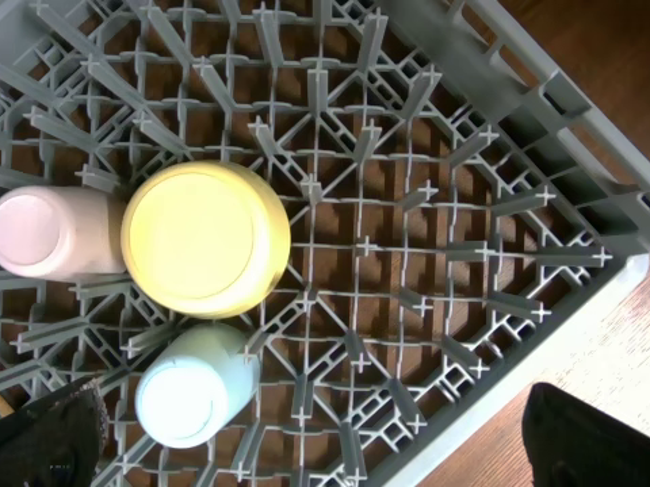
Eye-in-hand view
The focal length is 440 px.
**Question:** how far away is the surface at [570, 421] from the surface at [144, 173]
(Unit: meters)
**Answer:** 0.354

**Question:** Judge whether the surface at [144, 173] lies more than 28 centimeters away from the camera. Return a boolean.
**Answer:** true

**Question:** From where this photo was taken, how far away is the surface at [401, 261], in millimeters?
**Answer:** 371

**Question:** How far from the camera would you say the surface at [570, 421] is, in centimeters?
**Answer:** 7.9

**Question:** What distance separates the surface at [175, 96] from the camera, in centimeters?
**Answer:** 36.8

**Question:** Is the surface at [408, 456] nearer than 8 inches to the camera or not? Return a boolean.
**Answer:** false

